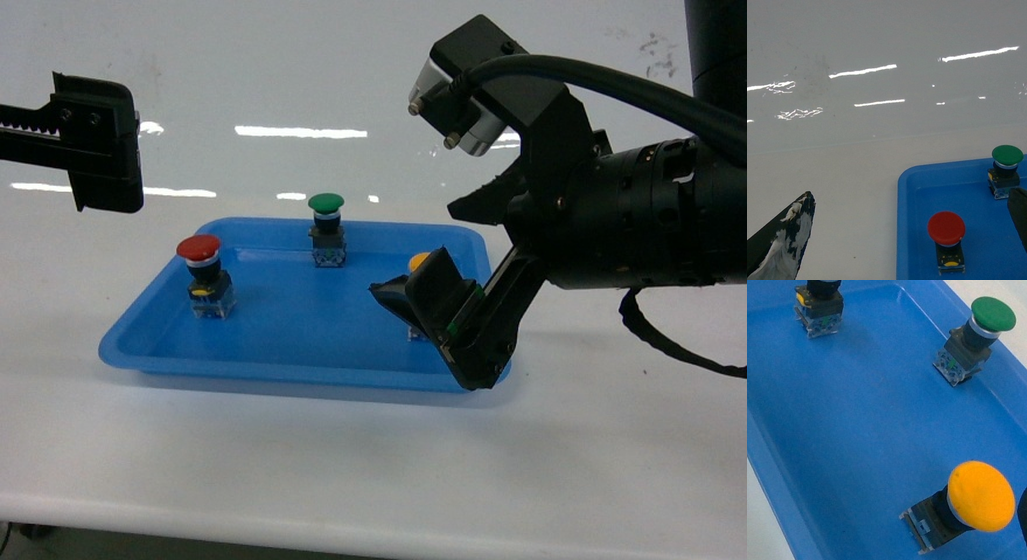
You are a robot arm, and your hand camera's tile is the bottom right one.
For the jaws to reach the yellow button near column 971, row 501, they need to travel 5 cm to the right, 5 cm down and 5 cm forward.
